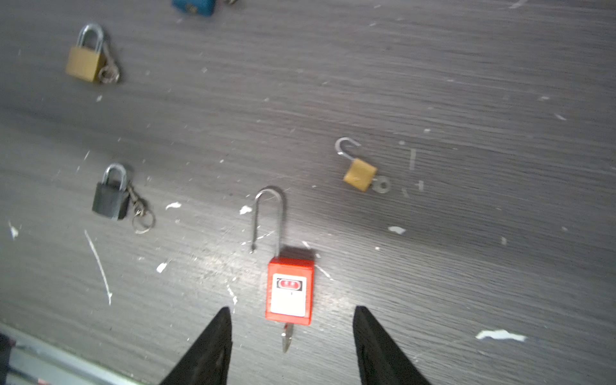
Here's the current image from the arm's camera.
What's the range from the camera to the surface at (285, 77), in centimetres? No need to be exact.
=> About 20 centimetres
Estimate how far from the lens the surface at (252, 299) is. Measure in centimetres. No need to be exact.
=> About 21 centimetres
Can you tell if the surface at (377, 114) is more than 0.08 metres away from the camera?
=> Yes
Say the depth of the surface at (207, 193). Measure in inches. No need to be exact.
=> About 8 inches
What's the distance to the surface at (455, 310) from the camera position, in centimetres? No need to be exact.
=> About 18 centimetres
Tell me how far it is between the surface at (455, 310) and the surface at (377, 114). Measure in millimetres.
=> About 168 millimetres
